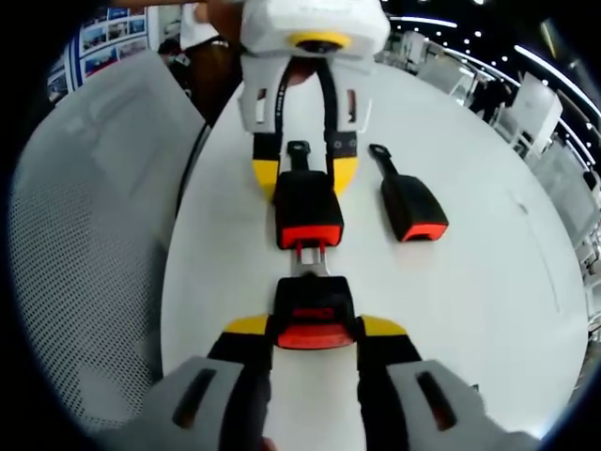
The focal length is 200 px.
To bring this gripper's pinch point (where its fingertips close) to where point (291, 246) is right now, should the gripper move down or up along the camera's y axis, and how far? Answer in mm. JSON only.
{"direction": "up", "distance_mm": 49}

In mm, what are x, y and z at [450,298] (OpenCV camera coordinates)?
(127, 61, 136)

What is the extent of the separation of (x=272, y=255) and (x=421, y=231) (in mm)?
126

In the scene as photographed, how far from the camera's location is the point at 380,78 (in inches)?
24.34

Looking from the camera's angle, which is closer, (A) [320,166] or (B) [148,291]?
(B) [148,291]

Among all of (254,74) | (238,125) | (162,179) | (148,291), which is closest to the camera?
(254,74)

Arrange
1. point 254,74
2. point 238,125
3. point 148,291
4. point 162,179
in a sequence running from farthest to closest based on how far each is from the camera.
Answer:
point 238,125 > point 162,179 > point 148,291 > point 254,74

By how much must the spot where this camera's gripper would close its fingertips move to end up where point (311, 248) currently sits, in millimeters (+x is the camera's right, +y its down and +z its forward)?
(-1, -47, 28)

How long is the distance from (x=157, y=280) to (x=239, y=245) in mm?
96

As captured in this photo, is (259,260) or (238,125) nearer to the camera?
(259,260)

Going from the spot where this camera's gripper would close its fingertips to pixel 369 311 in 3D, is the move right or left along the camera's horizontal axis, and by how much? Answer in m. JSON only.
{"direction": "right", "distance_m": 0.041}

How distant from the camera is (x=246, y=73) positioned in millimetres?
97

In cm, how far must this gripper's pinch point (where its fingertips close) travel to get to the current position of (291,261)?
4.8

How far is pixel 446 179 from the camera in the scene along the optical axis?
0.760 feet

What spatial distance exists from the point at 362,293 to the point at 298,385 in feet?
0.268

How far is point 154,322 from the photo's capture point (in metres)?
0.123

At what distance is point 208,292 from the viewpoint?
0.132 m

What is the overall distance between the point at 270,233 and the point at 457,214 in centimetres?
21.9

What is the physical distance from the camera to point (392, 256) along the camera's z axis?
0.158 m

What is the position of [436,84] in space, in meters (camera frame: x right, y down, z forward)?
(0.953, -1.082, 0.933)

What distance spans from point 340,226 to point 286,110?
0.911 ft

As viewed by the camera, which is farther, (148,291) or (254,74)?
(148,291)

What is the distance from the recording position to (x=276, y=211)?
0.485 feet

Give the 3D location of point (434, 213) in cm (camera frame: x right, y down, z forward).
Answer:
(11.2, -1.4, 15.0)

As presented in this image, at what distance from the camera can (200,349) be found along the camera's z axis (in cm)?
10.7

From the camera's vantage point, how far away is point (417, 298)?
5.41 inches

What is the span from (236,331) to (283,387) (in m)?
0.059
